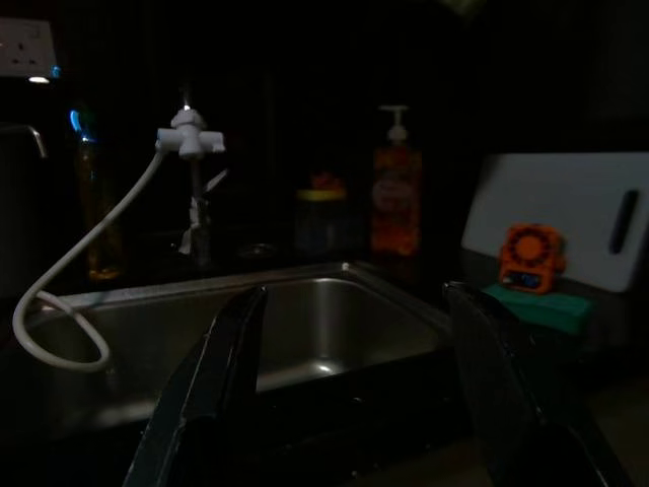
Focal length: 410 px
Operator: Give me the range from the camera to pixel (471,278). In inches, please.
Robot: 24.9
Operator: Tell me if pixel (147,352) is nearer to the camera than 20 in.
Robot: nope
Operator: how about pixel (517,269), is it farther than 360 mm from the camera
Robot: yep
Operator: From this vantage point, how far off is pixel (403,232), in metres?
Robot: 0.743
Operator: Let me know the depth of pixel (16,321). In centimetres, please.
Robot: 47.3
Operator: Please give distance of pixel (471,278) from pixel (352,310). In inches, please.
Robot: 8.0
